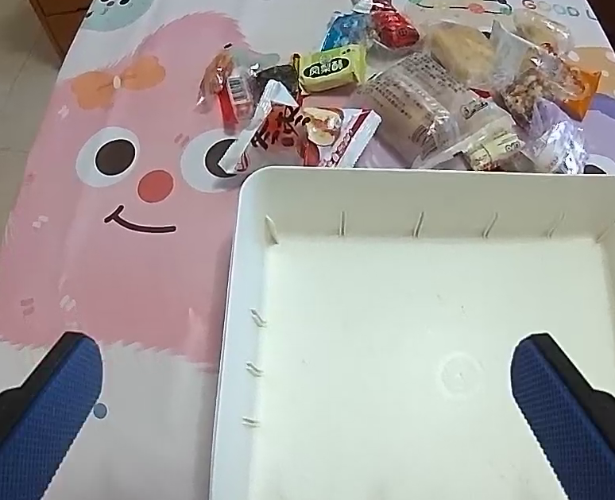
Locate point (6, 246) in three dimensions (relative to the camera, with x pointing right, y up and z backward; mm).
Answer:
(-283, -3, -399)

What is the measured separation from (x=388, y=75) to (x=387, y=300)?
0.641 ft

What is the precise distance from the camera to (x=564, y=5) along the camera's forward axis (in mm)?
506

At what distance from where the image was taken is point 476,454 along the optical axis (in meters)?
0.316

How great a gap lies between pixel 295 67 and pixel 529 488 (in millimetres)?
421

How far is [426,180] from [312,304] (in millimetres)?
124

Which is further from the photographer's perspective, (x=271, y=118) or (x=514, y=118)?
(x=514, y=118)

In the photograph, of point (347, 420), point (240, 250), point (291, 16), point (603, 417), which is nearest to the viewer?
point (603, 417)

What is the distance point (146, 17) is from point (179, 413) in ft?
1.461

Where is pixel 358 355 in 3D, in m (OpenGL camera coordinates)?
(0.037, -0.077, -0.349)

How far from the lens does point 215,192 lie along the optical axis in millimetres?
413

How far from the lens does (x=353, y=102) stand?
0.431 m

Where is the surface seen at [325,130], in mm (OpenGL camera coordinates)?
(14, 91, -365)

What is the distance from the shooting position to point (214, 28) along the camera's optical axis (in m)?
0.498

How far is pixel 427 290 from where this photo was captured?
1.204 feet

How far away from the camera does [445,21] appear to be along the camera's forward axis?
44.9 cm

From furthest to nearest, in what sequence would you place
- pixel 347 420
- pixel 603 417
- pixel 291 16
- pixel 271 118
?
pixel 291 16 → pixel 271 118 → pixel 347 420 → pixel 603 417

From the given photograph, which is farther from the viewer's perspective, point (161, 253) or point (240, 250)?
point (161, 253)

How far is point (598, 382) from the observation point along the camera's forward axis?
12.88 inches

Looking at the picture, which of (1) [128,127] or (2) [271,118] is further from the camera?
(1) [128,127]

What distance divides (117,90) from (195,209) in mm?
180

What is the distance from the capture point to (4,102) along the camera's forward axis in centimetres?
135.1

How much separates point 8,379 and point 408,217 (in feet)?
1.168
